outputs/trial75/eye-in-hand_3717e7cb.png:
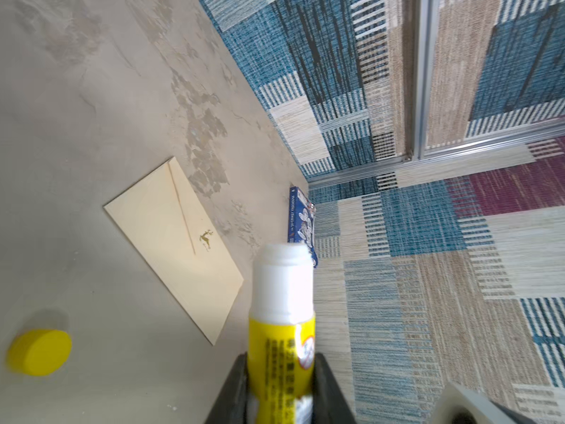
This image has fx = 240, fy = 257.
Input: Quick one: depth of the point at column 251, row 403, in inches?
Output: Roughly 3.2 inches
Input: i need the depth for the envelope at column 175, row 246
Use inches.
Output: Roughly 11.5 inches
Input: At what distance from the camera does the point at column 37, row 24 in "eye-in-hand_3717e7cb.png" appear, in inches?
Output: Roughly 7.6 inches
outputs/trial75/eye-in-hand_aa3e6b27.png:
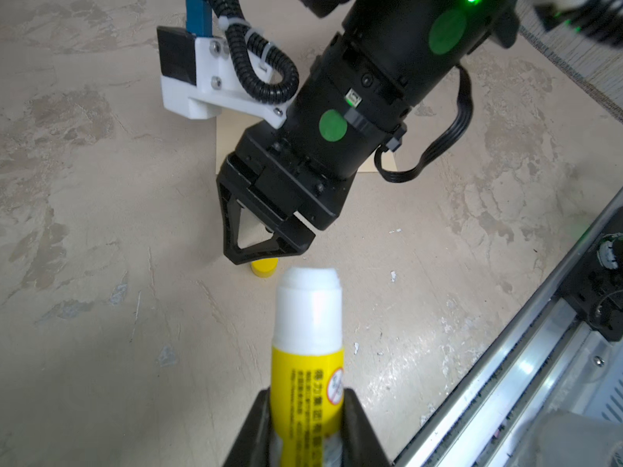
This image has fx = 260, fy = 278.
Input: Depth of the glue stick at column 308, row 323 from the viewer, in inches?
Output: Roughly 3.1 inches
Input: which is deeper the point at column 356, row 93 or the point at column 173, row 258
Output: The point at column 173, row 258
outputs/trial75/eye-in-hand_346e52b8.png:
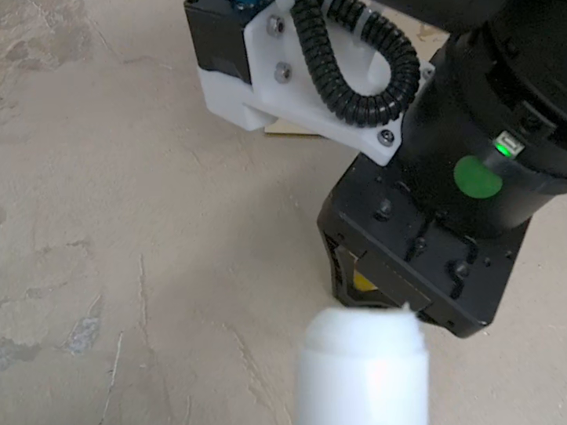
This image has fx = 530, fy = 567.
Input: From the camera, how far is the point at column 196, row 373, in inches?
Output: Roughly 10.3 inches
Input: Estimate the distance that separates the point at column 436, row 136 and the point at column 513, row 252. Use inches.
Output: Roughly 2.0 inches
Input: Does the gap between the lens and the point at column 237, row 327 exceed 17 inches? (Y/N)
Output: N
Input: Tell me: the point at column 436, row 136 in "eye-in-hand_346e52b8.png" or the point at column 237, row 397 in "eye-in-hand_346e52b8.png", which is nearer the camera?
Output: The point at column 436, row 136 in "eye-in-hand_346e52b8.png"
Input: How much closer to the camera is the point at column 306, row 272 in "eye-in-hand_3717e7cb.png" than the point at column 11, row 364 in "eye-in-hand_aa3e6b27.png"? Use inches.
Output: 4.8 inches
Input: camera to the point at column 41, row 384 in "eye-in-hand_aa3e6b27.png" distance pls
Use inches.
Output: Roughly 8.0 inches
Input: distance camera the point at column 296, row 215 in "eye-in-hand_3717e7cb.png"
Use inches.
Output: Roughly 25.5 inches
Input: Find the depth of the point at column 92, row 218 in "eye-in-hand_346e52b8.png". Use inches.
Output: Roughly 11.8 inches
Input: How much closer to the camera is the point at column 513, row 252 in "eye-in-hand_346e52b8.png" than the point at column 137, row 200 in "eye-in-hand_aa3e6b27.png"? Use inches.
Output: 3.5 inches
